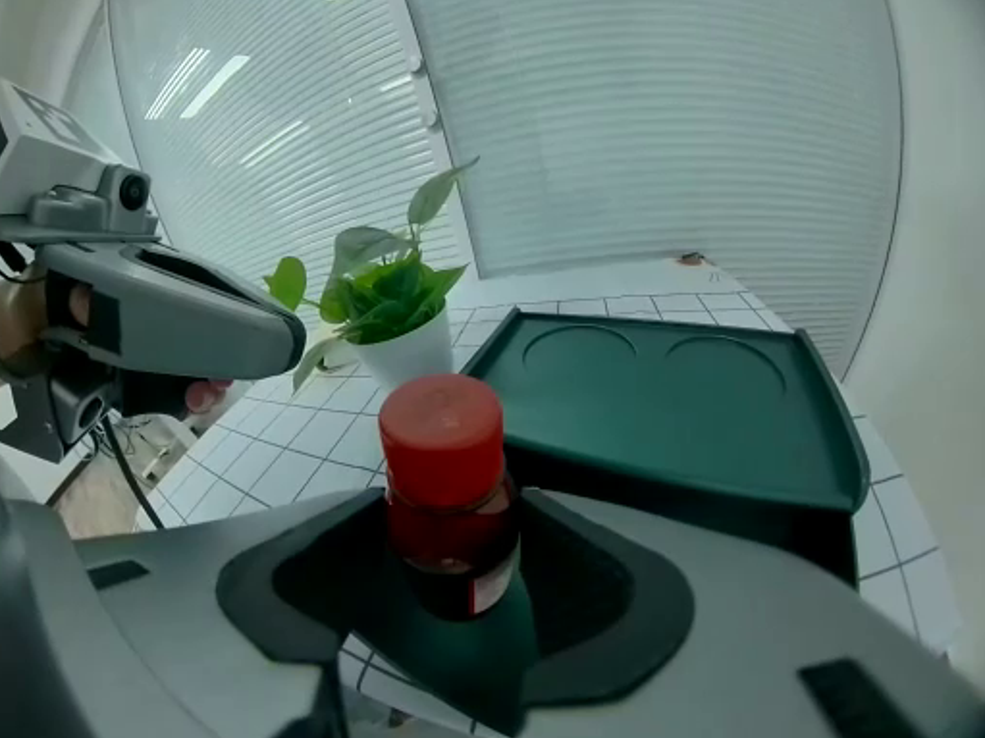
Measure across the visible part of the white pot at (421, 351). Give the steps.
Physical size ≈ 8.4 cm
Opposite edges: (370, 372), (450, 338)
Apparent size = √((450 - 370)² + (372 - 338)²) = 87 px
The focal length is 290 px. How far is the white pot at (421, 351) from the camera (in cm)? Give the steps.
Depth = focal length × physical size / apparent size = 290 × 8.4 / 87 = 28.0 cm
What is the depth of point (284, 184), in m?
0.611
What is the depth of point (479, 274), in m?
0.617
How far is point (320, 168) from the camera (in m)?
0.571
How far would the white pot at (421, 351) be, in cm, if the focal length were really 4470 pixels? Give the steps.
Depth = focal length × physical size / apparent size = 4470 × 8.4 / 87 = 431.6 cm
